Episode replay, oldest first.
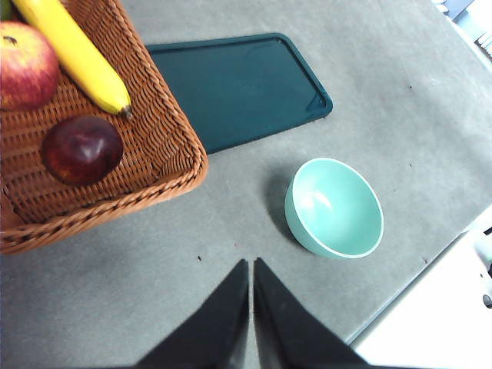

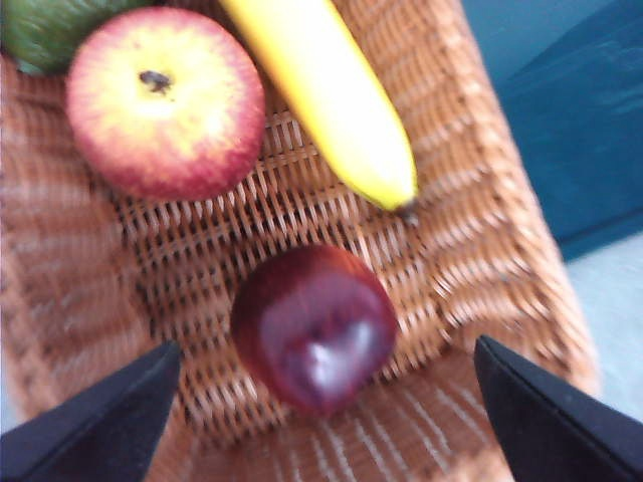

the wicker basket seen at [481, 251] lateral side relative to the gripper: right
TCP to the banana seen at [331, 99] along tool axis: 0.09 m
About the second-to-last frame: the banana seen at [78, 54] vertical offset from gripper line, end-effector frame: up: 0.07 m
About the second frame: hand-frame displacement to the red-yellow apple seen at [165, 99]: left: 0.05 m, then up: 0.06 m, then forward: 0.05 m
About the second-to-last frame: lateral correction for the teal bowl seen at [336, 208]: right
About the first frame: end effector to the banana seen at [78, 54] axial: 0.26 m
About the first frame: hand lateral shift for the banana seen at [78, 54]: left: 0.17 m
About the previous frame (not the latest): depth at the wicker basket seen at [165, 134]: 0.35 m
